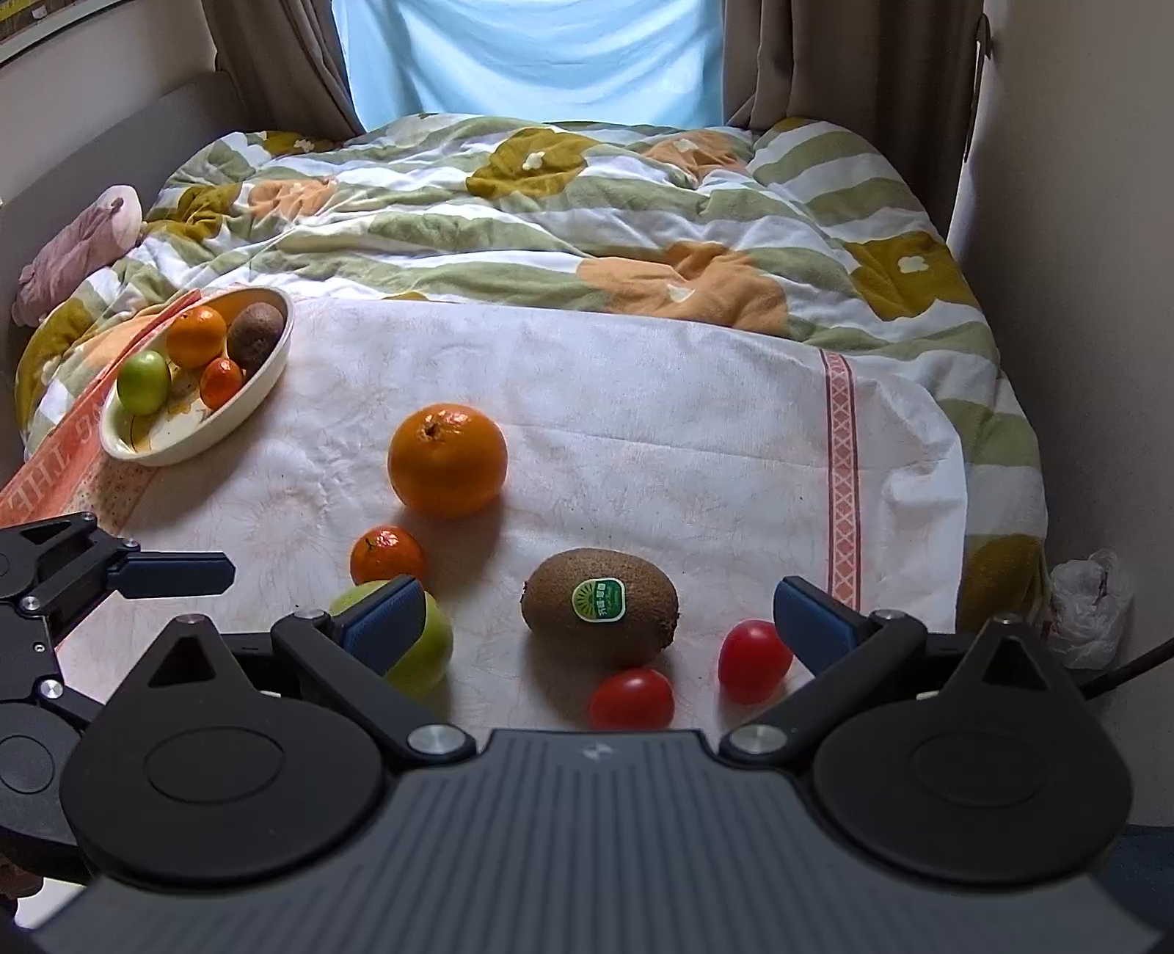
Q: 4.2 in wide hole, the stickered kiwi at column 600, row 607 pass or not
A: Yes
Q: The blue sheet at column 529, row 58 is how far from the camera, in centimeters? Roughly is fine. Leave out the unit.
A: 123
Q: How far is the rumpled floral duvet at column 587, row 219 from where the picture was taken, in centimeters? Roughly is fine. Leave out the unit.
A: 79
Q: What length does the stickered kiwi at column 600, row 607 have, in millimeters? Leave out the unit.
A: 64
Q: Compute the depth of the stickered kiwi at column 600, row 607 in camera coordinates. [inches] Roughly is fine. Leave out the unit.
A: 8
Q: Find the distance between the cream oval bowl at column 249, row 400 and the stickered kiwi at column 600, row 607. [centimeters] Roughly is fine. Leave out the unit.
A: 28
